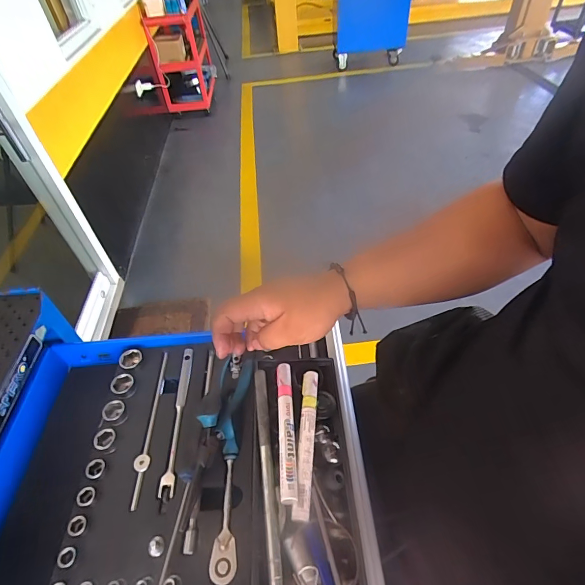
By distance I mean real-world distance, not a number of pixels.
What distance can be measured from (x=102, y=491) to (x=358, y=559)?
27.4 cm

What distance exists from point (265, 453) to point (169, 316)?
4.641ft

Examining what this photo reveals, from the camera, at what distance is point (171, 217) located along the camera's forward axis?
2.285m

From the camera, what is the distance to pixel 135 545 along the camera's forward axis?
0.364 meters

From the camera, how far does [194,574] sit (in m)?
0.345

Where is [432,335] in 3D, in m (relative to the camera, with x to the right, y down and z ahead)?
(0.183, 0.055, 0.482)

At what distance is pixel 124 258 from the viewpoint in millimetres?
2078

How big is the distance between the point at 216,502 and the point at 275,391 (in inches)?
5.01

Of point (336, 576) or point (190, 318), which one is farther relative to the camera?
point (190, 318)

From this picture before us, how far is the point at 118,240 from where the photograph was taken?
6.896 feet

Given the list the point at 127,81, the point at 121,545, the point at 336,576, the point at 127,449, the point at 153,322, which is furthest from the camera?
the point at 127,81

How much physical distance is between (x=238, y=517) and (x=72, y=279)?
2.316 meters

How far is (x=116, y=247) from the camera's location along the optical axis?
2.097 m

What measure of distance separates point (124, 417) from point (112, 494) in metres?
0.085

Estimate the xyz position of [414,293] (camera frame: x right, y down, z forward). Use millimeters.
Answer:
(128, 1, 390)

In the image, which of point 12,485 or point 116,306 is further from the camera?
point 116,306

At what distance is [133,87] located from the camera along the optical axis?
7.944 ft

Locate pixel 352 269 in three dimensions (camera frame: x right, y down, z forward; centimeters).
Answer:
(6.0, -2.3, 37.5)

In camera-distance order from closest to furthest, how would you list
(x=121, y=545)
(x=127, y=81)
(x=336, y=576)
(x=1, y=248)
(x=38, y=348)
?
(x=336, y=576) → (x=121, y=545) → (x=38, y=348) → (x=1, y=248) → (x=127, y=81)

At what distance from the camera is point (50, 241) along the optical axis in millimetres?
2028

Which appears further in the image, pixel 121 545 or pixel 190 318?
pixel 190 318

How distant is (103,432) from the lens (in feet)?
1.409

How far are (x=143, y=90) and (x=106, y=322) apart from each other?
1589 millimetres
